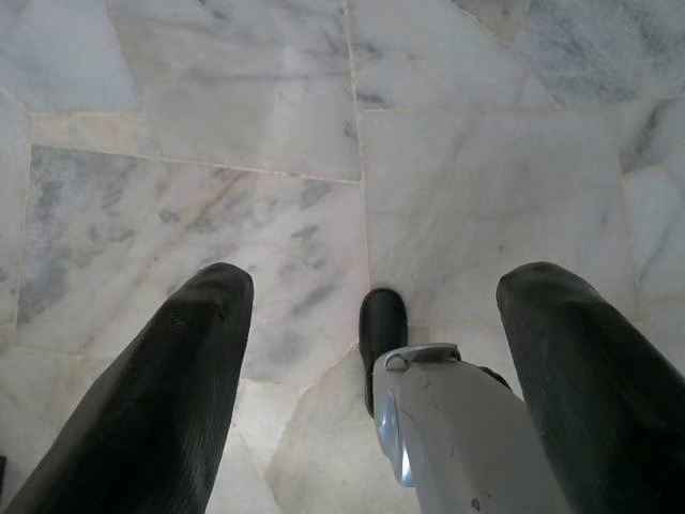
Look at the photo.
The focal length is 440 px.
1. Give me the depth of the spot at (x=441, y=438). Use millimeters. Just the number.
214
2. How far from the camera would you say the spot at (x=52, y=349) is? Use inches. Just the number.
26.0
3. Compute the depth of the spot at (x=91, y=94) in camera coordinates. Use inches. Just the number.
25.5
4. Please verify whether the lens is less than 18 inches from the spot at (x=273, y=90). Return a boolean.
False
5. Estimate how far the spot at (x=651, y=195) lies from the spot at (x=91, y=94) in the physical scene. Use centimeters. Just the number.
85.5
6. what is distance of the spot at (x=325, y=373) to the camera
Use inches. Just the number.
25.6
